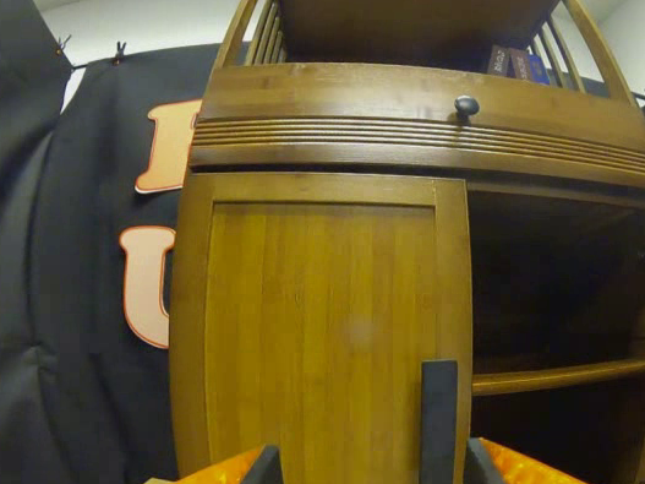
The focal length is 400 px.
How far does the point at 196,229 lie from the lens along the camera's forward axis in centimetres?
33.2

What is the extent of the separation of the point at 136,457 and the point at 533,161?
3.735 ft

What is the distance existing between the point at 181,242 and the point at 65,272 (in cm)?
76.7

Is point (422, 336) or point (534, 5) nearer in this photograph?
point (422, 336)

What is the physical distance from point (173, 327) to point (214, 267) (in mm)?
69

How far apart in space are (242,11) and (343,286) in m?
0.471

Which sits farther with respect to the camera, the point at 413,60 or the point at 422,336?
the point at 413,60

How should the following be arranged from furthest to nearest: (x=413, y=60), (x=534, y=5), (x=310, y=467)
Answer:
(x=413, y=60) → (x=534, y=5) → (x=310, y=467)

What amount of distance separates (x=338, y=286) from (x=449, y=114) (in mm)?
213

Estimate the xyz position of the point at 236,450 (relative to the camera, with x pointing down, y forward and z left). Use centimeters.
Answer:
(19.8, 28.6, 7.9)

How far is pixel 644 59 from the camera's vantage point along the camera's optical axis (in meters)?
1.217

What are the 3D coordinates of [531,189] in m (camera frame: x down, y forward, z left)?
(-0.061, 0.332, -0.197)

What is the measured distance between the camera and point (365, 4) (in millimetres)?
692

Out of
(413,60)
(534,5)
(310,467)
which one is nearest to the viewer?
(310,467)

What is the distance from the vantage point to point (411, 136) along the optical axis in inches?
13.32

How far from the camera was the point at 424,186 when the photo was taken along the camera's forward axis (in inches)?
12.96

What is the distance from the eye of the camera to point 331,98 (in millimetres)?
353

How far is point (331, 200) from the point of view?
0.329 meters

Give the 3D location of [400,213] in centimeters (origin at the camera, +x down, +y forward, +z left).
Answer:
(-2.8, 32.6, -6.6)

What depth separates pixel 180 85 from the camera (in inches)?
38.46

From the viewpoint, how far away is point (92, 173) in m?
0.926

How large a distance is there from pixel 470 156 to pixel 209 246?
0.249 metres
